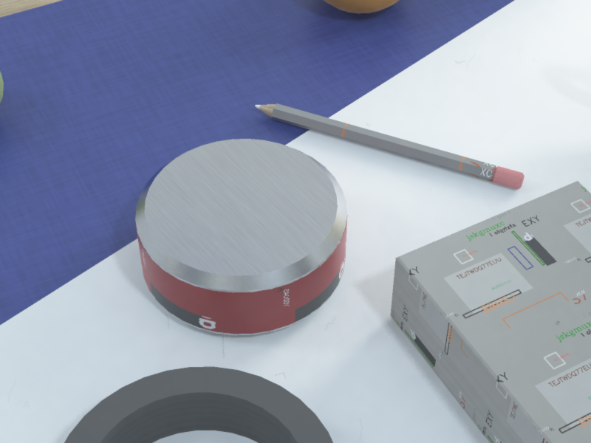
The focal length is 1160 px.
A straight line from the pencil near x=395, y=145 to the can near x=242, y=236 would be 111 mm long.
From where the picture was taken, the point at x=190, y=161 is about 479 mm away.
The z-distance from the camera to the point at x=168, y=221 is 455 mm.
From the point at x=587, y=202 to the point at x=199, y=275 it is 157 mm.
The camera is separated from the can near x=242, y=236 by 449 mm.
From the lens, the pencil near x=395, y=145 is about 528 mm away.
